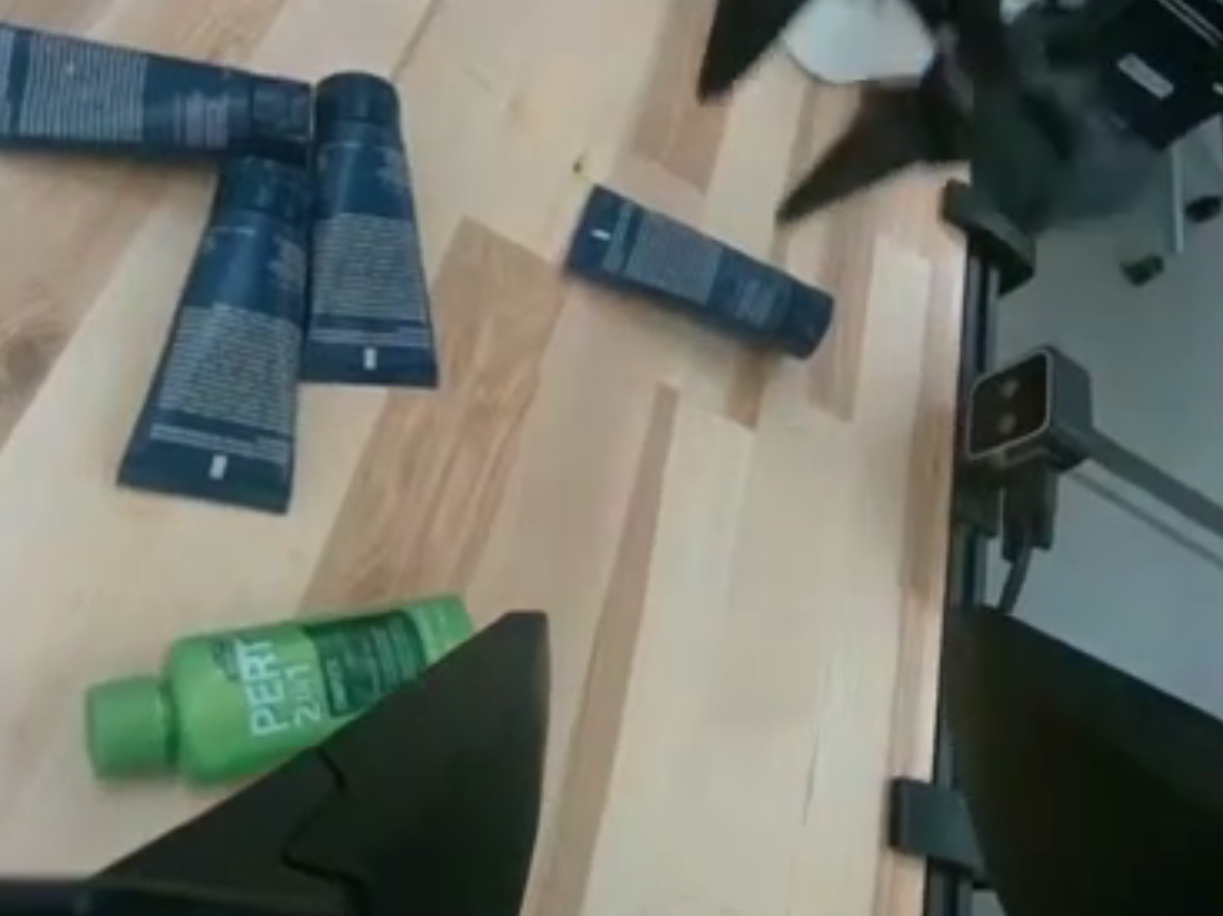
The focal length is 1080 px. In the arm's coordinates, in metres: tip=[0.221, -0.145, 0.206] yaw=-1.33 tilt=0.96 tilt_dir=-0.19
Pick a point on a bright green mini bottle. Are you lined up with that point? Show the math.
Bright green mini bottle: at (258, 691)
Spot straight below the gripper: (261, 877)
Gap right in the picture ~ -0.014 m
Gap up in the picture ~ 0.040 m
Picture right, in the arm's axes = (cos(yaw), sin(yaw)) = (cos(-1.33), sin(-1.33)) = (0.238, -0.971)
Picture up, in the arm's axes = (-sin(yaw), cos(yaw)) = (0.971, 0.238)
Move = gap right * picture right + gap up * picture up = -0.014 * (0.238, -0.971) + 0.040 * (0.971, 0.238) = (0.036, 0.023) m
Goal = tip + move = (0.221, -0.145) + (0.036, 0.023) = (0.257, -0.122) m
Distance to move = sqrt(0.036**2 + 0.023**2) = 0.043 m
Lined up (within 0.02 m)? 0.043 >= 0.02, so no
